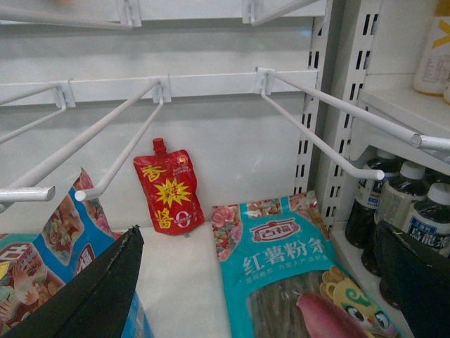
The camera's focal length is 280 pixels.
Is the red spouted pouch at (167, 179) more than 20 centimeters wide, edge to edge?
No
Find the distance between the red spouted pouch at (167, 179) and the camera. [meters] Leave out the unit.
0.479
